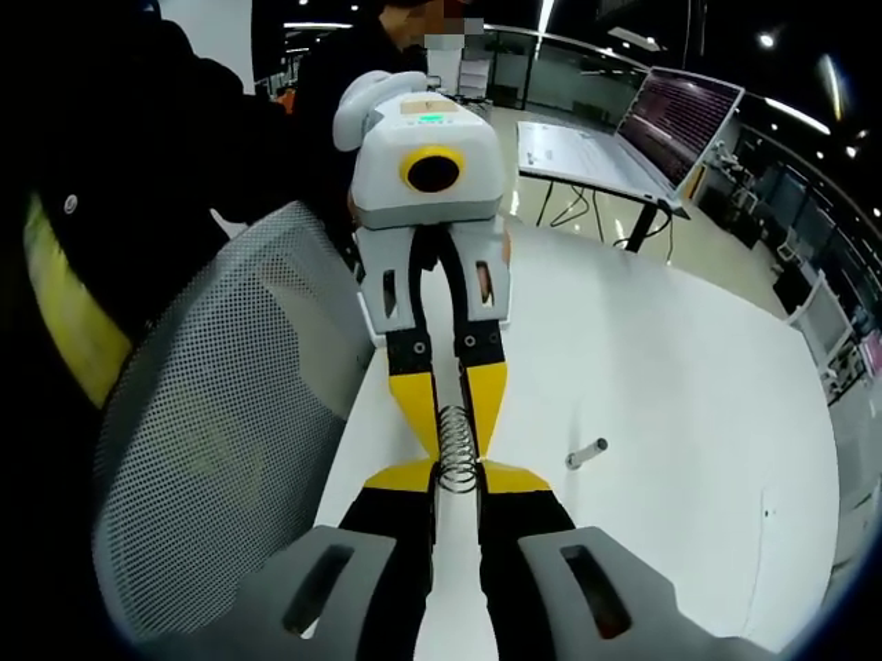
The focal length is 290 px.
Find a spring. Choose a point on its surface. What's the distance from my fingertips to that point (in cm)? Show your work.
Where the fingertips would meet: at (460, 469), depth ~ 12.5 cm
Spring: at (458, 464), depth ~ 11.7 cm
Ahead = object depth - fingertip depth = 11.7 - 12.5 = -0.8 cm
Right of the fingertips ~ -0.1 cm
Down from the fingertips ~ -0.7 cm
Distance = sqrt(ahead**2 + right**2 + down**2) = sqrt((-0.8)**2 + (-0.1)**2 + (-0.7)**2) = 1.1 cm
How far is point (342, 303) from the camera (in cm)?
28.5
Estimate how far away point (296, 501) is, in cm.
21.6
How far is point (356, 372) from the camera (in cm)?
30.7
